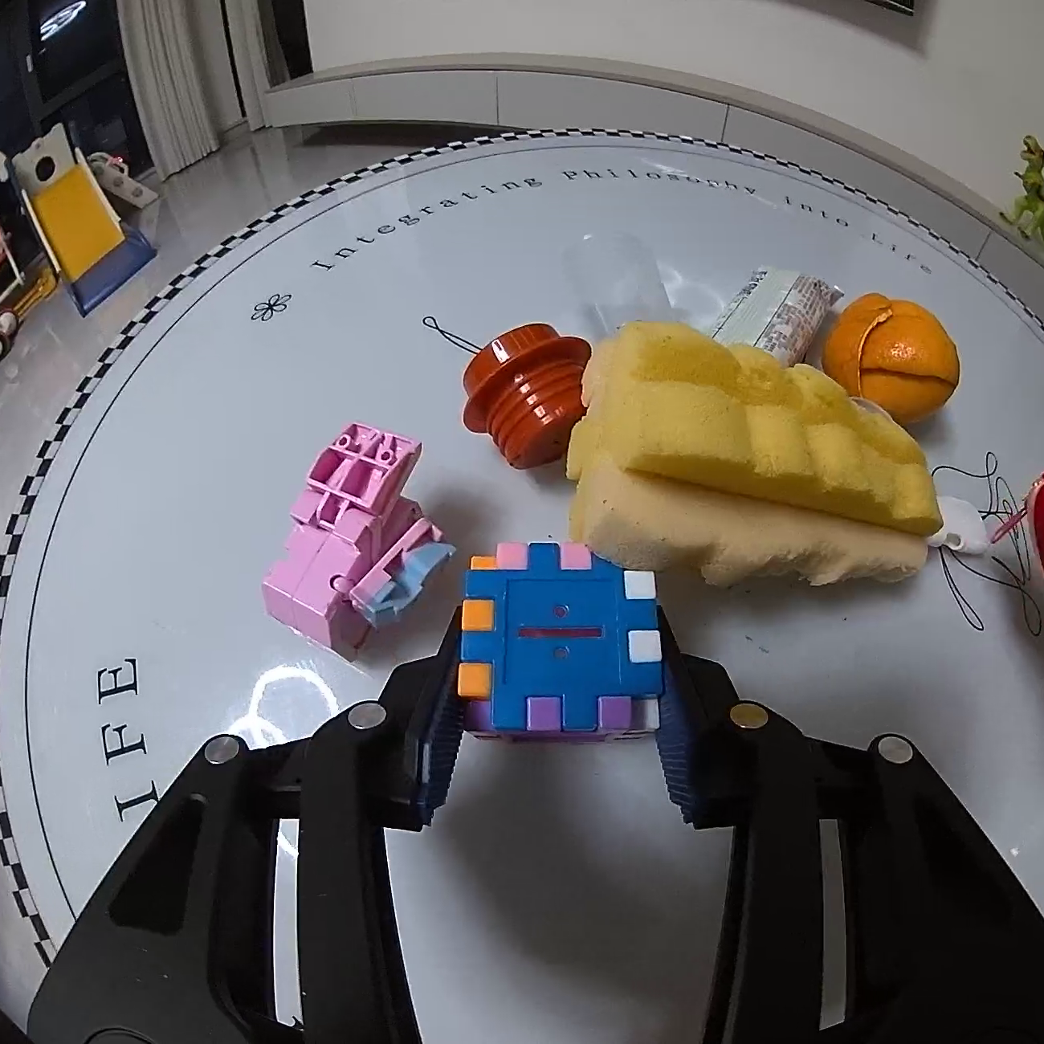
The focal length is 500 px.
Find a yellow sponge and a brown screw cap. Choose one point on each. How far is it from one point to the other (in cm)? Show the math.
Yellow sponge: pixel (752, 458), depth ≈ 9.3 cm
Brown screw cap: pixel (531, 390), depth ≈ 13.7 cm
Offset in the image plane ≈ 5.2 cm
Depth offset = 13.7 − 9.3 = 4.4 cm
Total distance = √(offset in the image plane² + depth offset²) = √(5.2² + 4.4²) = 6.8 cm
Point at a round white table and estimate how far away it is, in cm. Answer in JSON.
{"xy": [157, 499], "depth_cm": 15.0}
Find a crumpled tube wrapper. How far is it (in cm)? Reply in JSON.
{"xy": [780, 310], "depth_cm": 17.0}
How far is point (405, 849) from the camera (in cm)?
10.1
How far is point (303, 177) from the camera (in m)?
1.33
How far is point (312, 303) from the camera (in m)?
0.21
